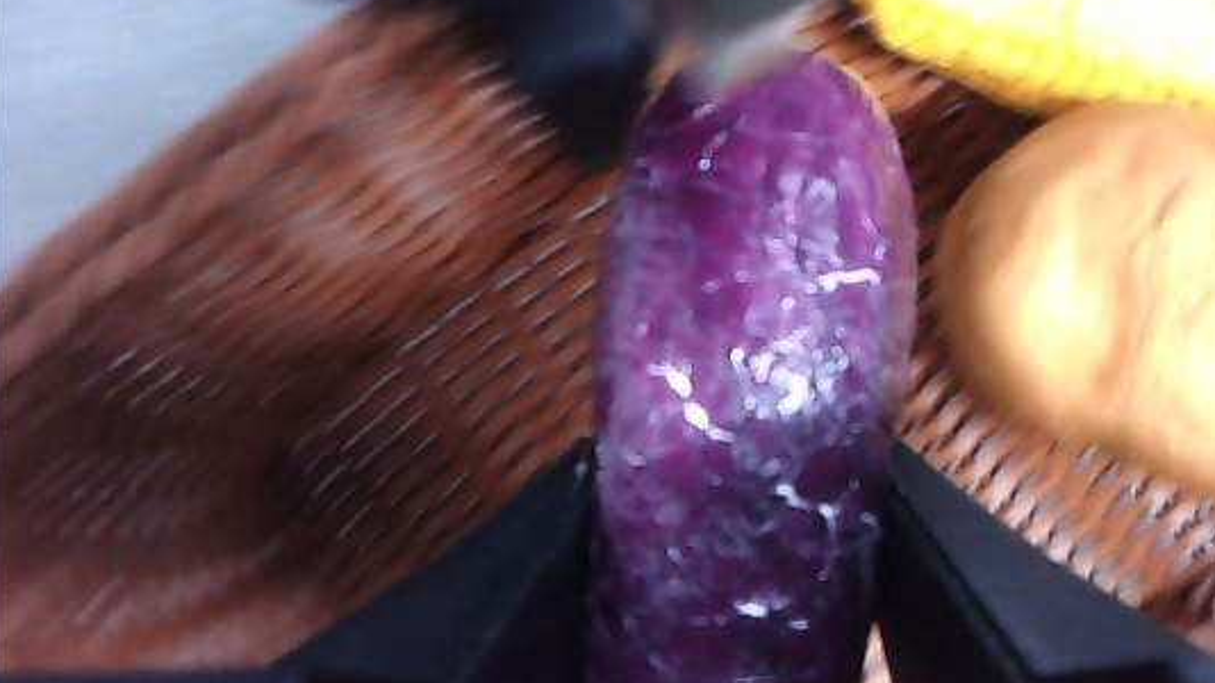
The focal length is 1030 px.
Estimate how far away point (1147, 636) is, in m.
0.080
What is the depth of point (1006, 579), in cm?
9.1
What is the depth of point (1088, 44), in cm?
18.8
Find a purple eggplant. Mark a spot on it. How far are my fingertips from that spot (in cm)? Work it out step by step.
Where the fingertips would meet: at (735, 465), depth ≈ 13.3 cm
Purple eggplant: at (754, 417), depth ≈ 9.4 cm
Ahead = object depth - fingertip depth = 9.4 - 13.3 = -3.9 cm
Right of the fingertips ≈ 0.2 cm
Down from the fingertips ≈ -1.2 cm
Straight-line distance = √(ahead² + right² + down²) = √((-3.9)² + 0.2² + (-1.2)²) = 4.1 cm
